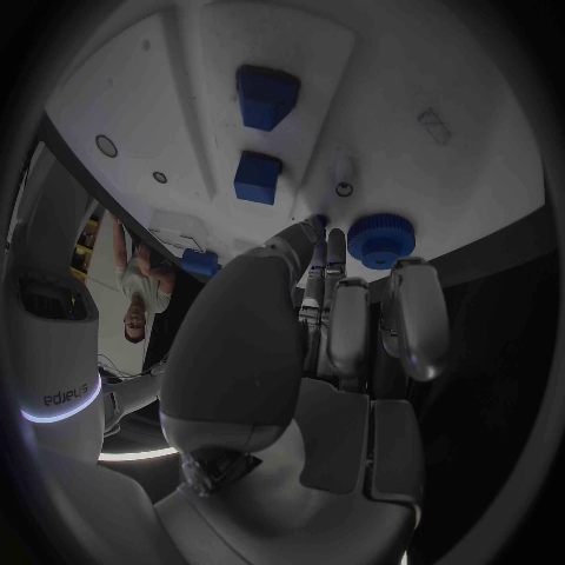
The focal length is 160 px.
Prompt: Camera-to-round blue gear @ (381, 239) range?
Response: About 11.1 cm

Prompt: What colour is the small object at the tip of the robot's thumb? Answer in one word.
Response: Blue

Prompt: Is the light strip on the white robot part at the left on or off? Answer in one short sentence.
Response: The light strip is on.

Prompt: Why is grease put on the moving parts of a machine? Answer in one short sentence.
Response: Grease reduces friction and wear between the moving parts.

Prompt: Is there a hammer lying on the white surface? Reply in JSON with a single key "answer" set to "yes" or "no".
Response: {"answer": "no"}

